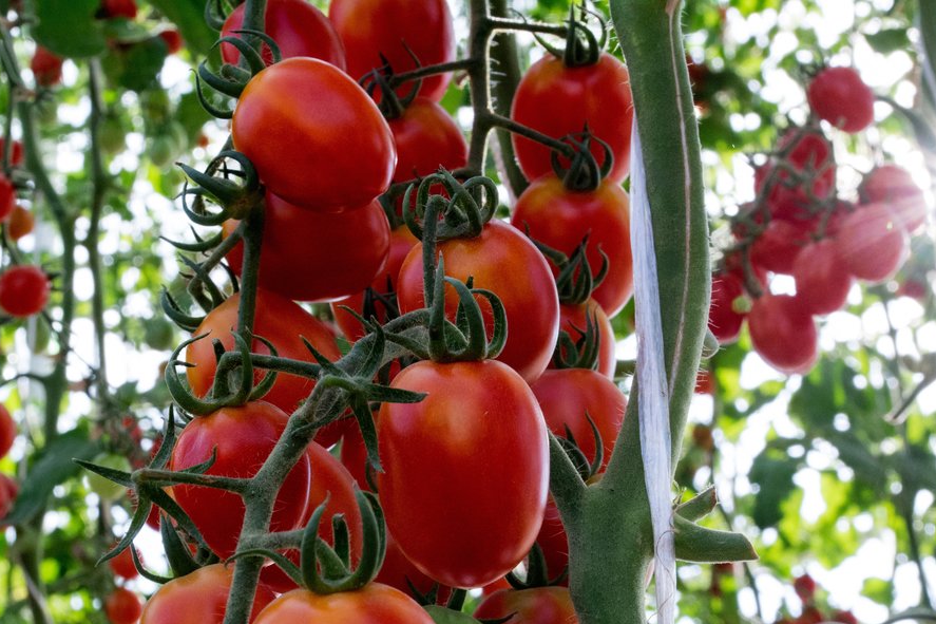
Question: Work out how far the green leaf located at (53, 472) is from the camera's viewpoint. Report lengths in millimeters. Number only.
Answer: 798

